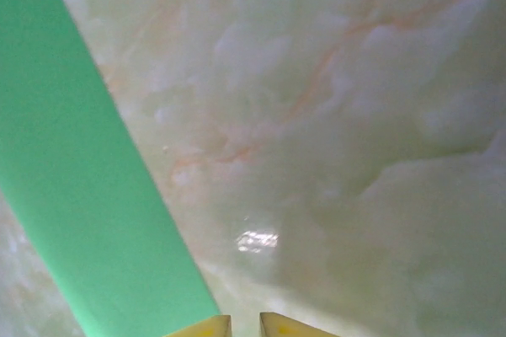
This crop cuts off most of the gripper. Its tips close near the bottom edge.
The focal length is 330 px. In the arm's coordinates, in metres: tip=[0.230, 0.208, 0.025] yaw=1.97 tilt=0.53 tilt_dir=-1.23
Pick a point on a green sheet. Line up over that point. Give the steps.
Green sheet: at (48, 132)
Going straight down, the gripper lands at: (269, 295)
Error right in the image ≈ -0.096 m
Error up in the image ≈ 0.046 m
Image right, in the arm's axes = (cos(yaw), sin(yaw)) = (cos(1.97), sin(1.97)) = (-0.389, 0.921)
Image up, in the arm's axes = (-sin(yaw), cos(yaw)) = (-0.921, -0.389)
Move = error right × image right + error up × image up = -0.096 × (-0.389, 0.921) + 0.046 × (-0.921, -0.389) = (-0.005, -0.106) m
Goal = tip + move = (0.230, 0.208) + (-0.005, -0.106) = (0.225, 0.102) m
Length of the move = √((-0.005)² + (-0.106)²) = 0.106 m
Already lined up (within 0.02 m)? 0.106 ≥ 0.02, so no
